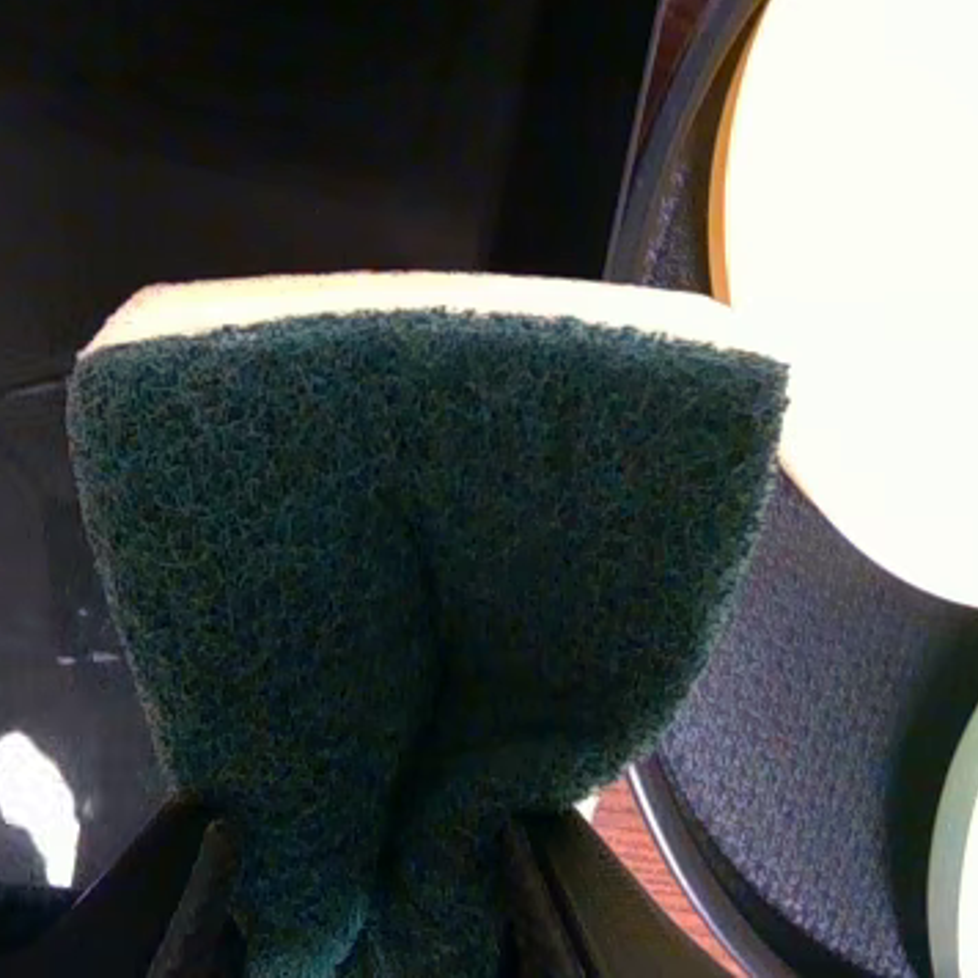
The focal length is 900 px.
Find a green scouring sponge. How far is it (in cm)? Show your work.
Location: (427, 468)
Endpoints: (116, 622), (712, 629)
Size in the image = √((712 - 116)² + (629 - 622)²) = 596 px
Actual size ≈ 5.2 cm
Depth = focal length · actual size / size in the image = 900 · 5.2 / 596 = 7.9 cm
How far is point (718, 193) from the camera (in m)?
0.194
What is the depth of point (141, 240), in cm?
18.4
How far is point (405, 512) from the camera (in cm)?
7.5
